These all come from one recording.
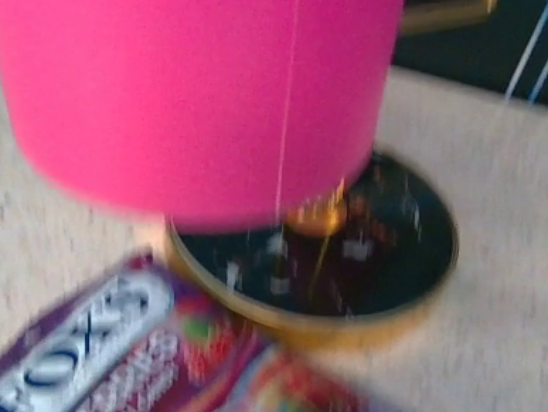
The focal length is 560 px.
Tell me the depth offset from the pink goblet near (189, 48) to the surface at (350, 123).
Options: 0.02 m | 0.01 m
0.02 m
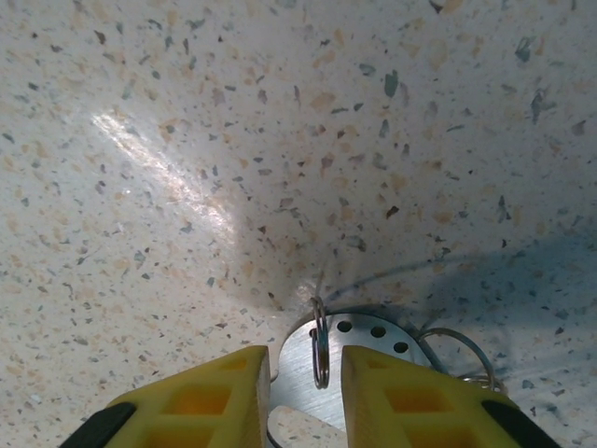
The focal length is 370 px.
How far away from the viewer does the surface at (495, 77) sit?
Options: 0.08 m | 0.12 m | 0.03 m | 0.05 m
0.08 m
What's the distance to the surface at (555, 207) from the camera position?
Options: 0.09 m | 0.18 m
0.09 m
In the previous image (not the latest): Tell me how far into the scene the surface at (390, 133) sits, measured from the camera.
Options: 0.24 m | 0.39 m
0.39 m
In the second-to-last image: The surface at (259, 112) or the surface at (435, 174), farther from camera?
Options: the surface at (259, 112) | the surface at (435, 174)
the surface at (435, 174)
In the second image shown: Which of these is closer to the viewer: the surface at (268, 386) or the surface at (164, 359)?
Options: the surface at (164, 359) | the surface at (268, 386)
the surface at (268, 386)
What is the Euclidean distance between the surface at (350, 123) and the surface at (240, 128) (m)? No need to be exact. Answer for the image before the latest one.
0.02 m
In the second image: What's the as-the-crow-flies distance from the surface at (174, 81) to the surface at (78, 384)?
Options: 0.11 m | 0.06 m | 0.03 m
0.11 m
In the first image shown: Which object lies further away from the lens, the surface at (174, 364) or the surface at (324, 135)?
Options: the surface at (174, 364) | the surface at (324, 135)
the surface at (174, 364)
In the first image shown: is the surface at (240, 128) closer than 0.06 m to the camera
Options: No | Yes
No
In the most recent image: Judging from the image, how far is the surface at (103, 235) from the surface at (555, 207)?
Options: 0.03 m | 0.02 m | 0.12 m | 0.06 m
0.12 m
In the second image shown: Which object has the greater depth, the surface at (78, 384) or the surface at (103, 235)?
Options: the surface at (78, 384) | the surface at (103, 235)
the surface at (78, 384)
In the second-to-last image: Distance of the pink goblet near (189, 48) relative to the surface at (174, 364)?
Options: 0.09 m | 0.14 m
0.14 m
